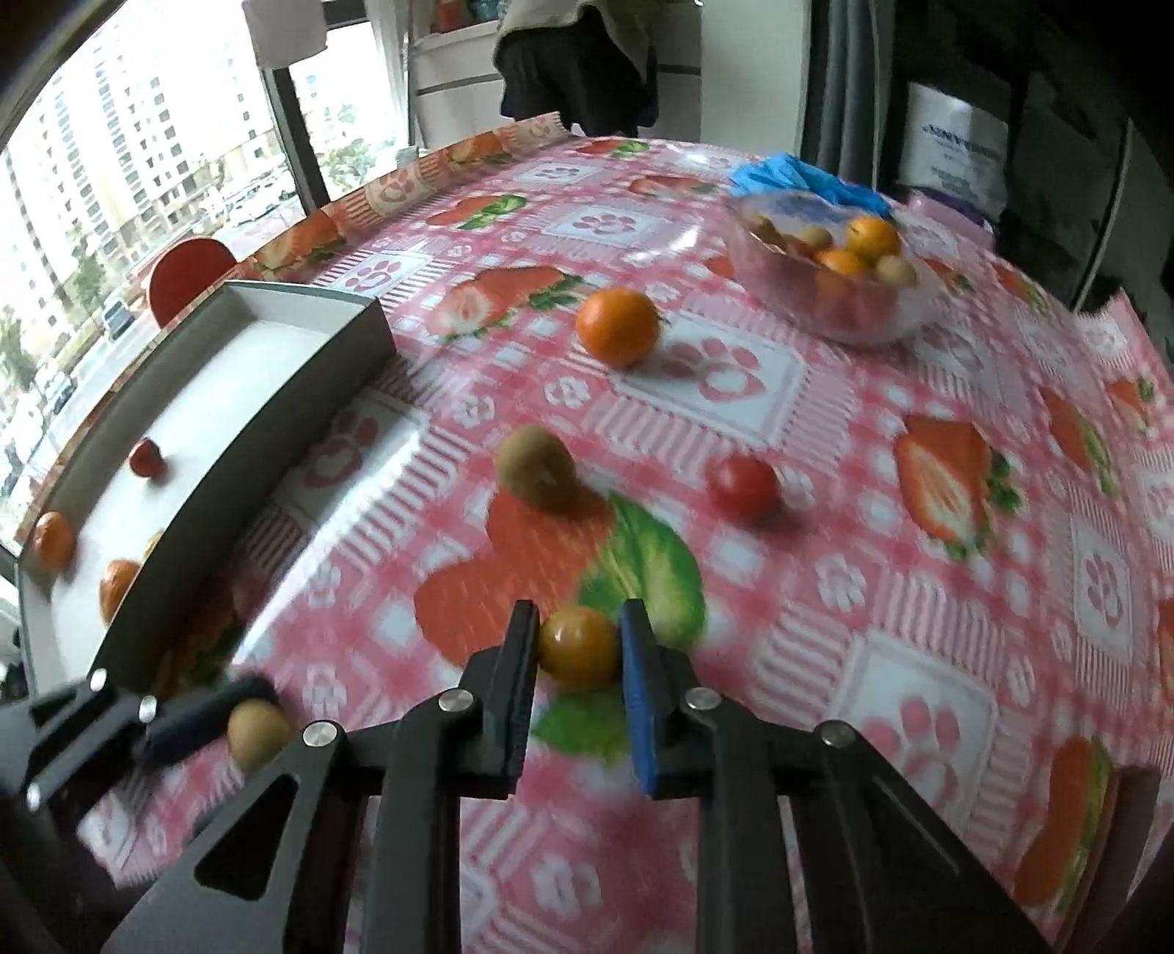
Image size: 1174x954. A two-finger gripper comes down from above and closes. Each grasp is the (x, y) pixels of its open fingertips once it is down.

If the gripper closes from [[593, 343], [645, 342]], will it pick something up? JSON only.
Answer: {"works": false, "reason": "too_narrow"}

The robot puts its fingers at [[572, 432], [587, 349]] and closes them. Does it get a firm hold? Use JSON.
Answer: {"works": false, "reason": "finger_hits_object"}

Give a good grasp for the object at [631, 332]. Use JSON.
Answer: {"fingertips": [[558, 348], [678, 339]]}

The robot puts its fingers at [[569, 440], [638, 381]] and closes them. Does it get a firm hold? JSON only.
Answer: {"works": false, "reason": "misses"}

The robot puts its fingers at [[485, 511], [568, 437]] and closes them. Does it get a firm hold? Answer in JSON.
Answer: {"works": true}

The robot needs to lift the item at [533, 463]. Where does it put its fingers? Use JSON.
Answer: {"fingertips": [[473, 497], [606, 462]]}

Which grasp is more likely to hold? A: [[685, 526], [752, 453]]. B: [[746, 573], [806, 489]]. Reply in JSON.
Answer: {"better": "A", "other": "slips"}

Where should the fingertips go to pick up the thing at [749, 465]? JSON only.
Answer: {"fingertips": [[688, 470], [781, 534]]}

